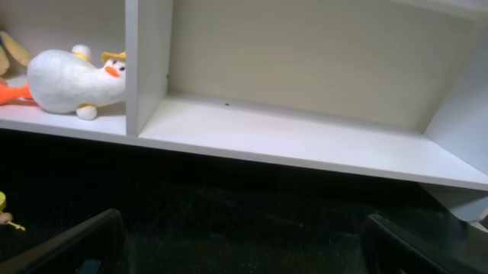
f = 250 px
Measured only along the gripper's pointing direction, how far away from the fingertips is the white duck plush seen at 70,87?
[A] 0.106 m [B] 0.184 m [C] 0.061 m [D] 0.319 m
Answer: B
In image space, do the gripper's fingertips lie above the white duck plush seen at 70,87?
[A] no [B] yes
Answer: A
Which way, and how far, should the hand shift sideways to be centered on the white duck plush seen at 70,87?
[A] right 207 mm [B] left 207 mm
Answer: B
